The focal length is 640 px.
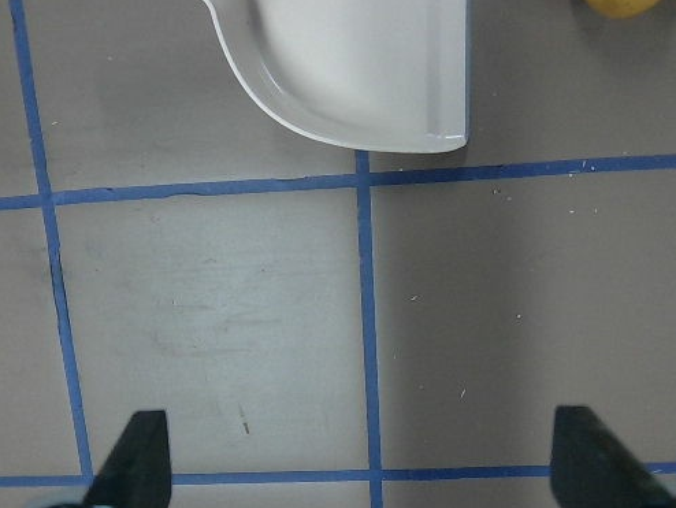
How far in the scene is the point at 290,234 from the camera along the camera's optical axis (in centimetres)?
47.3

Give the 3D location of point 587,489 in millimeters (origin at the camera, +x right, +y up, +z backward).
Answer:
(49, -46, -126)

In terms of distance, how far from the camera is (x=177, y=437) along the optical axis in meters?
0.510

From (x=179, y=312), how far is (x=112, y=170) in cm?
11.8

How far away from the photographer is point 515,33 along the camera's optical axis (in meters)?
0.441

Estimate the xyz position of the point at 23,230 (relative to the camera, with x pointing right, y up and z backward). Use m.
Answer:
(-0.239, 0.018, -0.479)

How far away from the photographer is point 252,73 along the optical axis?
43.6 centimetres

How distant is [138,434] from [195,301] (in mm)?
367

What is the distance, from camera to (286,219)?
471mm

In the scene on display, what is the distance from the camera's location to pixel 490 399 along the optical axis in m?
0.495

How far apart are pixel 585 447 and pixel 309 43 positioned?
0.367 m

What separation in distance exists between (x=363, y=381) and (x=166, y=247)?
0.182 metres

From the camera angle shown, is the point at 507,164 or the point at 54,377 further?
the point at 54,377

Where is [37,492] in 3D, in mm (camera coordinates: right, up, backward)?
(-252, -200, -525)

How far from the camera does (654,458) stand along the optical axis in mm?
501

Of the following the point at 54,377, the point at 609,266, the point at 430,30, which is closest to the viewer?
the point at 430,30

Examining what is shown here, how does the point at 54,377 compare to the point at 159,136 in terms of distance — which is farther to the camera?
the point at 54,377

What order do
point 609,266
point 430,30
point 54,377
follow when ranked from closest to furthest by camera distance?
1. point 430,30
2. point 609,266
3. point 54,377

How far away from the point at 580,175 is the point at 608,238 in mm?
51

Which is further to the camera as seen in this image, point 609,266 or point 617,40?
point 609,266

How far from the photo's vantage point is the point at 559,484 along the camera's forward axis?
14.1 centimetres

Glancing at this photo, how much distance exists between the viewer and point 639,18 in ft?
1.441

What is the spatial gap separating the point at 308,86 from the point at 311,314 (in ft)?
0.547
